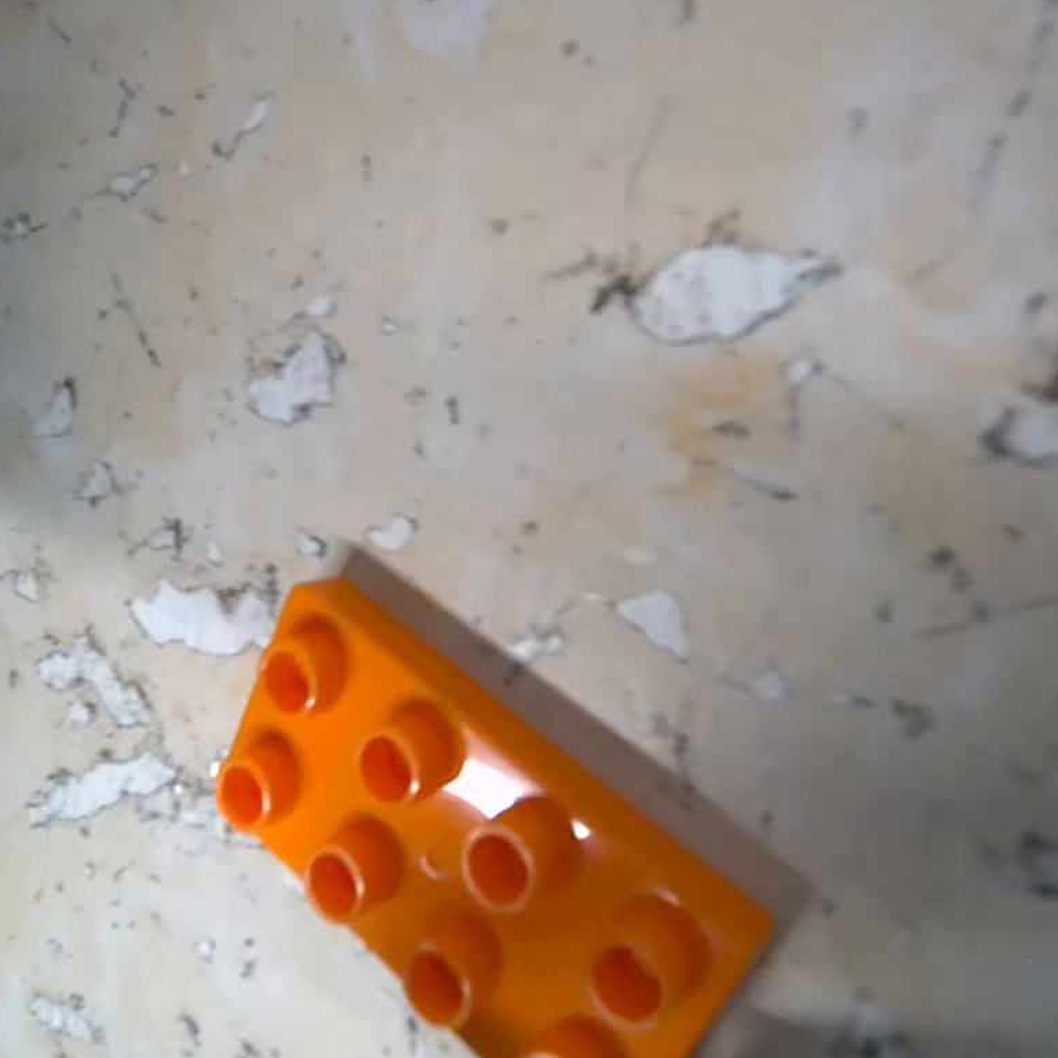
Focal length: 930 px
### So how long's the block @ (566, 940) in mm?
Best guess, 61 millimetres.

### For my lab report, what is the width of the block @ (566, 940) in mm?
My estimate is 31 millimetres.

